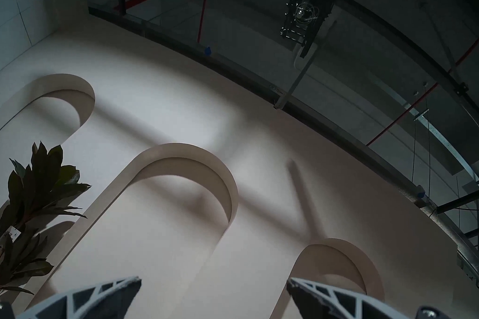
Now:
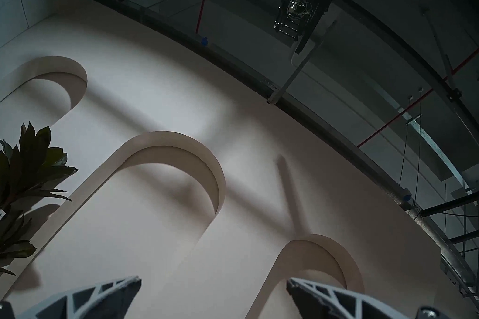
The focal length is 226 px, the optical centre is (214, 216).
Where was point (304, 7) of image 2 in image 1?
[311, 12]
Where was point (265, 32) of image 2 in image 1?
[266, 37]
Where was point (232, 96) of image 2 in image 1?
[239, 103]
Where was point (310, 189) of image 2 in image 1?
[323, 193]
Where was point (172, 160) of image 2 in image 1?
[183, 171]
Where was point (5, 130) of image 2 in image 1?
[15, 150]
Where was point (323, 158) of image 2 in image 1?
[334, 160]
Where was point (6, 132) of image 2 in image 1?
[17, 152]
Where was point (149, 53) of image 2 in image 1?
[154, 66]
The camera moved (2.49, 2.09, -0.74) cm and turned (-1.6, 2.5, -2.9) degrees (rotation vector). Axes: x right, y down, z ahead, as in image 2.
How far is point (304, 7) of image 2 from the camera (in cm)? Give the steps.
In image 1: (311, 12)
Lens distortion: too large to triangulate
Estimated depth: about 57.1 cm
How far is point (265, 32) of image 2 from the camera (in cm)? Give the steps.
In image 1: (266, 37)
Lens distortion: too large to triangulate
Estimated depth: about 321.5 cm
